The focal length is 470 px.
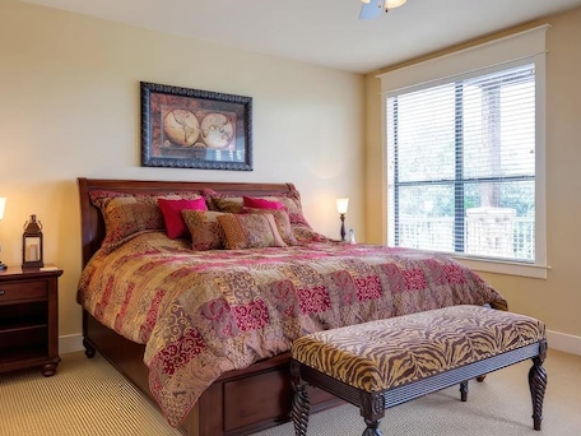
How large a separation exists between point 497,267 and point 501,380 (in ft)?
4.38

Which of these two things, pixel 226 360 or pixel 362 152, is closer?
pixel 226 360

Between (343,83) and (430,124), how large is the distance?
1.18 metres

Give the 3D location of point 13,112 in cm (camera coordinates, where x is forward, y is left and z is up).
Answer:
(366, 204, 78)

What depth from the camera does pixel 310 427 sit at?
250 centimetres

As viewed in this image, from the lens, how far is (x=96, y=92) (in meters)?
3.96

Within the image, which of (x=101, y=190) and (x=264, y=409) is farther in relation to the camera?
(x=101, y=190)

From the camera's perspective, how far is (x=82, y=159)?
3.93 metres

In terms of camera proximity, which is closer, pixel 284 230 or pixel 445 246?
pixel 284 230

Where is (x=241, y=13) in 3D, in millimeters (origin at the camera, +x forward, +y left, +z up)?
(3743, 385, 1623)

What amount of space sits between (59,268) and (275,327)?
7.40 ft

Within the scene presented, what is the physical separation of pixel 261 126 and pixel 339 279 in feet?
8.79

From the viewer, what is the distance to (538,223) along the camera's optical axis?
12.4ft

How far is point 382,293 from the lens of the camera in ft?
8.57

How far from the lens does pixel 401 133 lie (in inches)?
202

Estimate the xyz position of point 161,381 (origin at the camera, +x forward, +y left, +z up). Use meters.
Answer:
(2.05, 0.53, -0.68)

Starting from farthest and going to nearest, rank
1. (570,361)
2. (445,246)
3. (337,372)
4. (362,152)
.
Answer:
1. (362,152)
2. (445,246)
3. (570,361)
4. (337,372)

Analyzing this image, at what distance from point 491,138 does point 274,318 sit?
9.70 feet

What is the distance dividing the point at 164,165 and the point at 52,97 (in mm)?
983

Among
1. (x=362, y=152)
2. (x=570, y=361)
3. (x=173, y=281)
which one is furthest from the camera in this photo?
(x=362, y=152)

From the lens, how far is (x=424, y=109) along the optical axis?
15.8ft

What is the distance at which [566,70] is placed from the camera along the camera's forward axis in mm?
3546

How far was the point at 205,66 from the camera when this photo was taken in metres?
4.45
